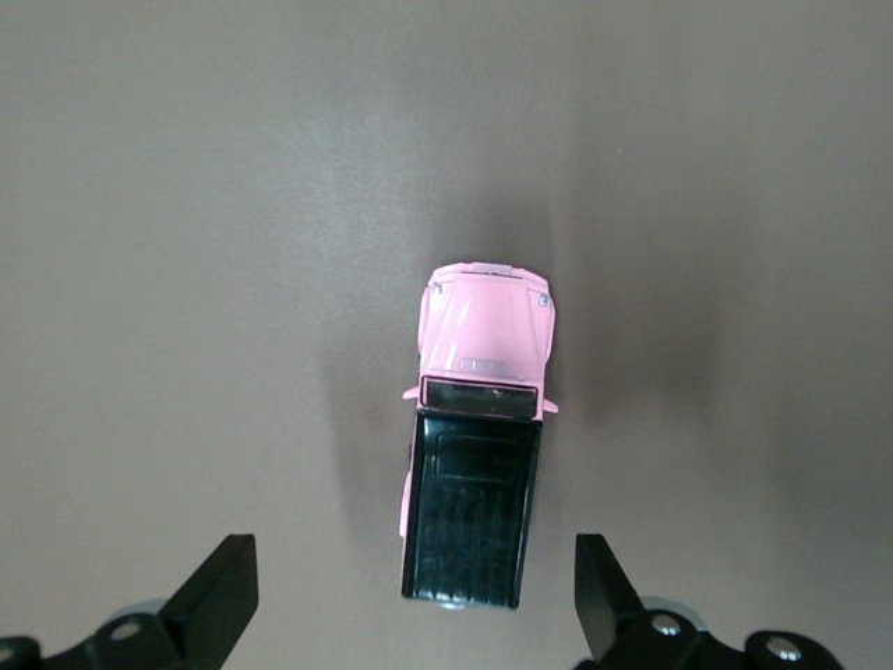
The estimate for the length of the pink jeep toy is 12.5 cm.
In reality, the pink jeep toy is 4.3 cm wide.
